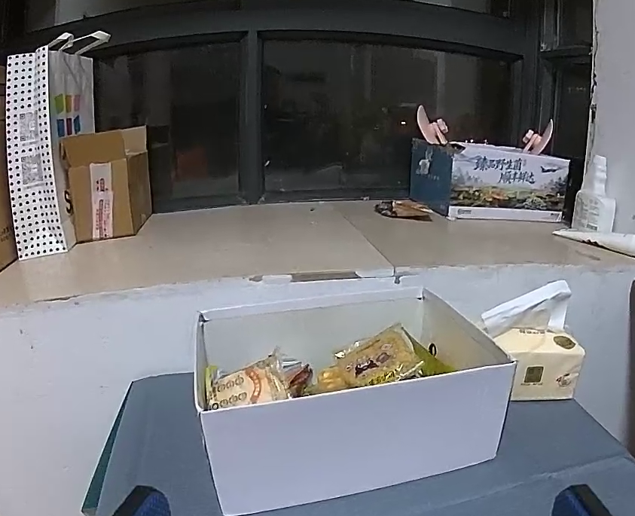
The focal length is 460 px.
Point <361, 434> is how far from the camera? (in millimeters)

370 millimeters

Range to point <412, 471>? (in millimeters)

400 millimeters

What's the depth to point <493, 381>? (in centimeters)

38.9 centimeters

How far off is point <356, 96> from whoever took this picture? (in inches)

43.6 inches

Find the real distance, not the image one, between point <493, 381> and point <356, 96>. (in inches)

34.9 inches

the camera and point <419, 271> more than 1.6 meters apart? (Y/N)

N

